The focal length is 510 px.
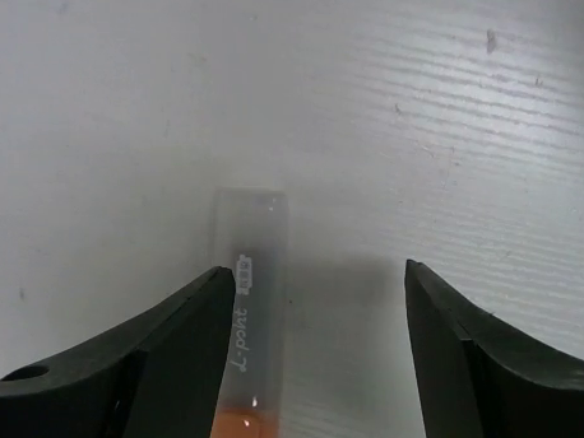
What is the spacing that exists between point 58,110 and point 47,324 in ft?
0.250

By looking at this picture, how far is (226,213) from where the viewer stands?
177 millimetres

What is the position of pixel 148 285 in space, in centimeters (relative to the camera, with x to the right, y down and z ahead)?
(-5.0, 2.3, 18.3)

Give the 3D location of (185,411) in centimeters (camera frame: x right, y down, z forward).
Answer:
(-2.1, 3.9, 10.5)

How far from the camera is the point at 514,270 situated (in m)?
0.166

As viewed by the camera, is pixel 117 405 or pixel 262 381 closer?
pixel 117 405

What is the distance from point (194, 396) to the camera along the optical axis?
111 mm

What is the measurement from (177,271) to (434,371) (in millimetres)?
103

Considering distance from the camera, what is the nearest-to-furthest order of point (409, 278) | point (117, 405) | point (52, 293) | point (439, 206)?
point (117, 405) → point (409, 278) → point (439, 206) → point (52, 293)

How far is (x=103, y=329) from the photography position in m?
0.186

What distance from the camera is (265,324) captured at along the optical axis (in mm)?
177

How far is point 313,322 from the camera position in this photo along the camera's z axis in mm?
176

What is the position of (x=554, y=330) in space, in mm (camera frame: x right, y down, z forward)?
(90, 38, 166)

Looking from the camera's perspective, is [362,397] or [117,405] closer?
[117,405]

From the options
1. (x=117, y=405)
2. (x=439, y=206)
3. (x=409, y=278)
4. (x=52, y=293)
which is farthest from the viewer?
(x=52, y=293)

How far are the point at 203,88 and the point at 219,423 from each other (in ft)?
0.369

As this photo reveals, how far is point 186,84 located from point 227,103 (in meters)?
0.015

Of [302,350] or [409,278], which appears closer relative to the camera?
[409,278]

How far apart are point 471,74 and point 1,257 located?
176 millimetres

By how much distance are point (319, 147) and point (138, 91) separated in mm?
65

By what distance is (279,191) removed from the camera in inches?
6.83

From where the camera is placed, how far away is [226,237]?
17.7 centimetres

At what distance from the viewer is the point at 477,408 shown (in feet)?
0.236
